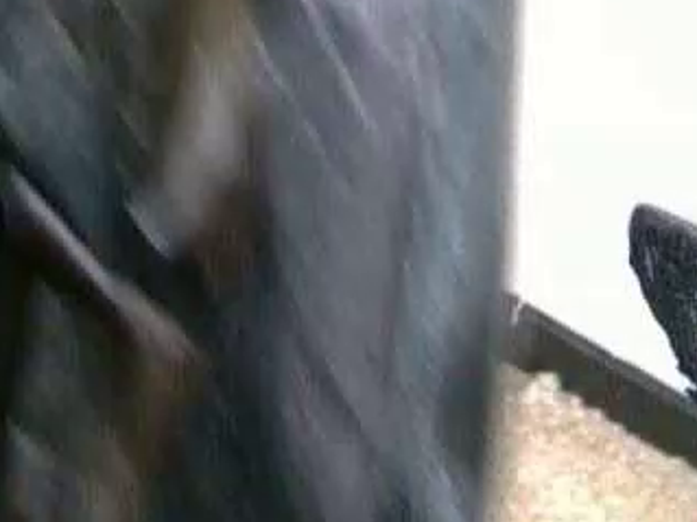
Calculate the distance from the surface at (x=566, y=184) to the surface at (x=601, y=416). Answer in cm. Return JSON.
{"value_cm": 18.4}
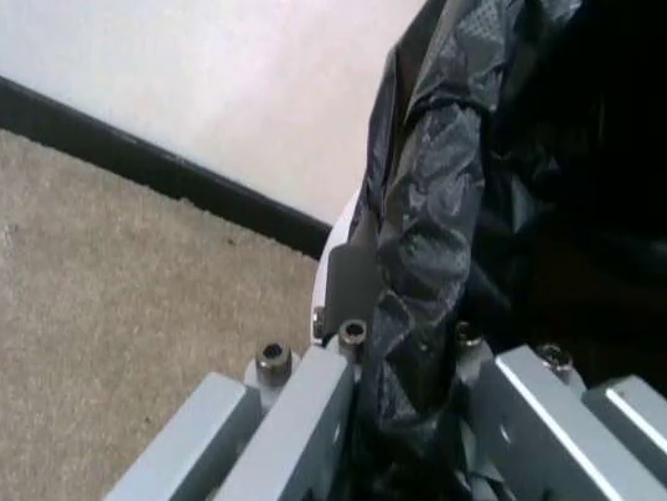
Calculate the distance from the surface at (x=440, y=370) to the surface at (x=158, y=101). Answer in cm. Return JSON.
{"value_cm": 51.0}
